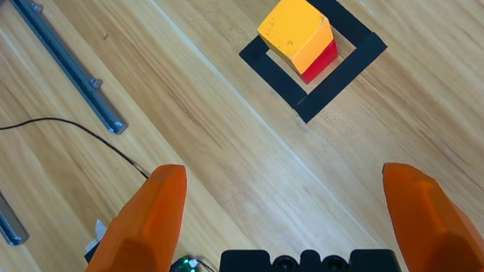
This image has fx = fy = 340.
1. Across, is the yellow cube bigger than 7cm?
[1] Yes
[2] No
2
